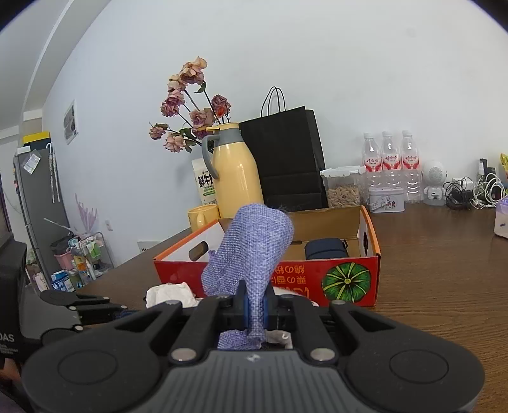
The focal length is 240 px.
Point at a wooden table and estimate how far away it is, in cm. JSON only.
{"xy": [444, 270], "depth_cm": 26.9}
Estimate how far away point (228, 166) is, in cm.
64.2
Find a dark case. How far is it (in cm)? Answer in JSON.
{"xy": [325, 248], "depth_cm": 37.5}
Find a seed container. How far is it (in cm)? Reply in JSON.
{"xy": [343, 187], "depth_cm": 62.3}
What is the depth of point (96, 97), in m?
1.249
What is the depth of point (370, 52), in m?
0.530
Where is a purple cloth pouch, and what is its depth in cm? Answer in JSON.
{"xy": [250, 254], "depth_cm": 12.7}
